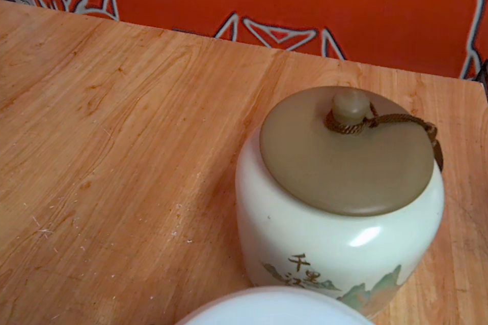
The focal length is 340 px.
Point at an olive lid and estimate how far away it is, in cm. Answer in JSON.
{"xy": [356, 168], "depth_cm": 17.6}
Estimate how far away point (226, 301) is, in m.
0.12
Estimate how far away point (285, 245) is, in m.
0.18
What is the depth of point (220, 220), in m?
0.28
